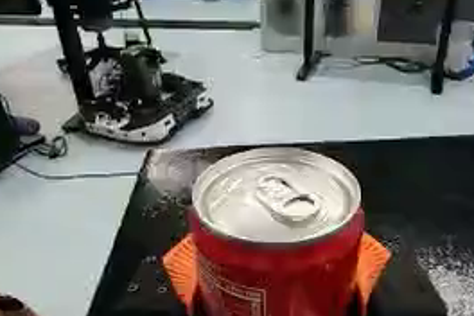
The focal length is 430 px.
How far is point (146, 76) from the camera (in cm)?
217.8
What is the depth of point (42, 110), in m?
2.56
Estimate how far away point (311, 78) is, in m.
2.96
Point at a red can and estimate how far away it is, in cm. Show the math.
Position in the image: (275, 219)
Opposite edges: (201, 295), (351, 295)
Span in the image = 351 − 201 = 150 px
Real span ≈ 4.9 cm
Distance = focal length × real span ÷ span in the image = 430 × 4.9 ÷ 150 = 14.0 cm
